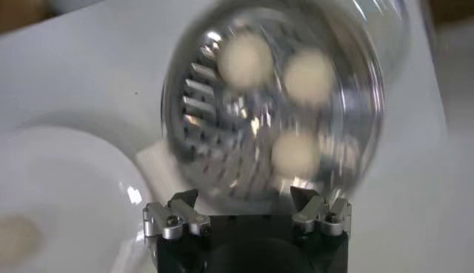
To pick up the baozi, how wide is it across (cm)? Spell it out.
Seven centimetres
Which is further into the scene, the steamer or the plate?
The plate
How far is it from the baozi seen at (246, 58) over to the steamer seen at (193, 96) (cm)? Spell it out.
Nine centimetres
